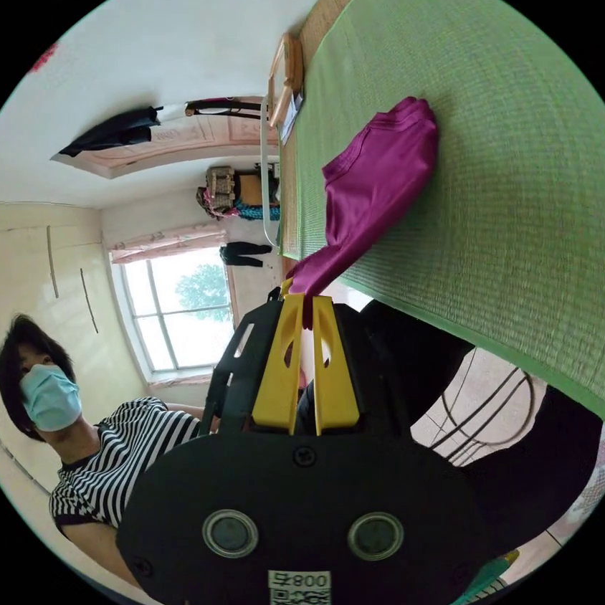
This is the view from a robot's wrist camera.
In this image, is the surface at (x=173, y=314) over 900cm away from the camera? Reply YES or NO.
NO
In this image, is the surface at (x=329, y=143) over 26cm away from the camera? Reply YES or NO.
YES
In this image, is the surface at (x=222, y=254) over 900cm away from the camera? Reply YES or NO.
NO
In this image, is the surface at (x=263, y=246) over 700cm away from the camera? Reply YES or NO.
NO
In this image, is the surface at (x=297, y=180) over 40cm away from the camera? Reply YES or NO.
YES
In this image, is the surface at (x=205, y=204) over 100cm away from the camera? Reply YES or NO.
YES
